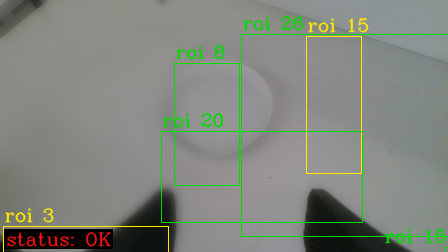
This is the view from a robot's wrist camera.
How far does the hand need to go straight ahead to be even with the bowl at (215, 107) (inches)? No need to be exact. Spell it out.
sixteen inches

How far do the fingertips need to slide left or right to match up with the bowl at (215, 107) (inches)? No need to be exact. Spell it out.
left one inch

